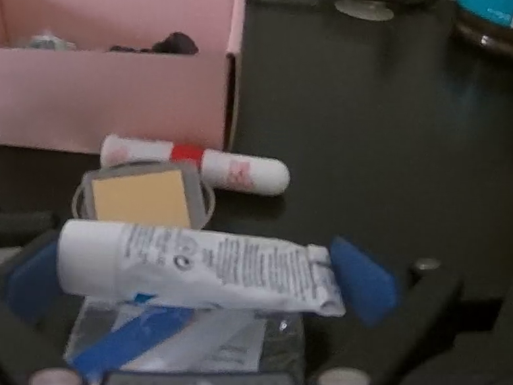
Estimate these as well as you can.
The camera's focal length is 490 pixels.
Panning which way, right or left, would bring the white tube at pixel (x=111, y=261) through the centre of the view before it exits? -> Left
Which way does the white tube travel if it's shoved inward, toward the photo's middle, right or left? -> Right
